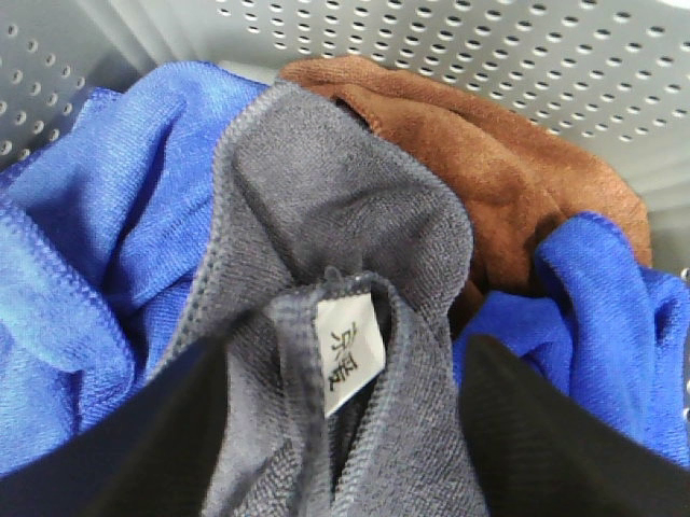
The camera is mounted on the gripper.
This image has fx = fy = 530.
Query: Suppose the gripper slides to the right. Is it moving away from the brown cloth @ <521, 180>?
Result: no
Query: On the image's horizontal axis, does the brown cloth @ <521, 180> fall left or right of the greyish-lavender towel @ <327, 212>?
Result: right
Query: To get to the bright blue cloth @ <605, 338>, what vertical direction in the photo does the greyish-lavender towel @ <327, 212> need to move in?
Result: down
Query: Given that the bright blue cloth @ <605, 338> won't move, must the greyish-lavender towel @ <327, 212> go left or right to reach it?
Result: right
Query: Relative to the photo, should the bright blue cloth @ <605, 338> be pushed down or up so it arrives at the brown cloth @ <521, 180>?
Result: up
